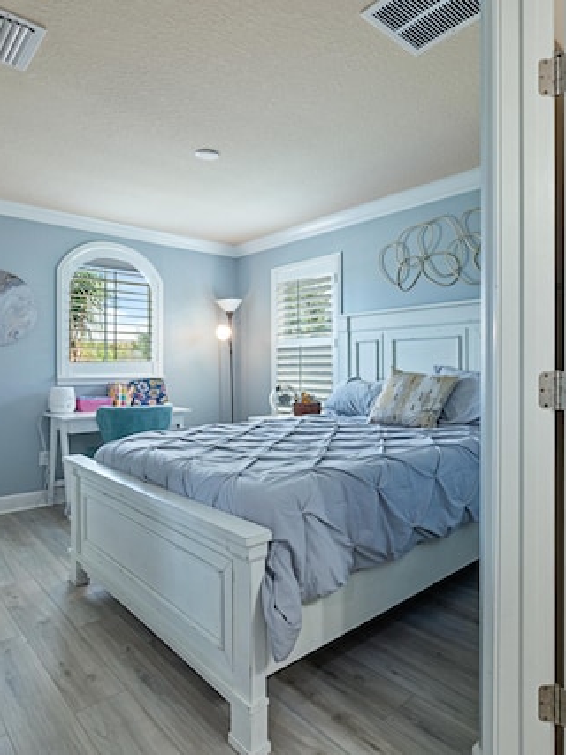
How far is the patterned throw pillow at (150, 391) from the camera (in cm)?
492.2
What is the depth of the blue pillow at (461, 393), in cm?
316.0
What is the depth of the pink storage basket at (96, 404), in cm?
459.4
